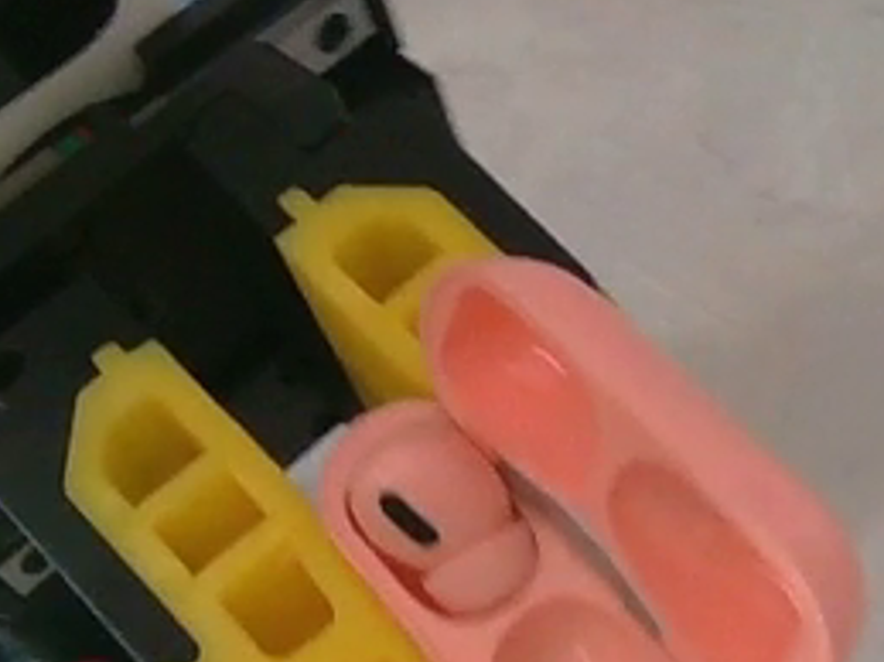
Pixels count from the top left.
Using clock directions with 12 straight ahead, is the salmon-pink charging case near (653,489) nearer 3 o'clock or 9 o'clock for someone behind the camera facing the same way?
3 o'clock
With pixel x increasing to the right, is the image centre's x minus the salmon-pink charging case near (653,489)'s x-coordinate positive or negative?
negative
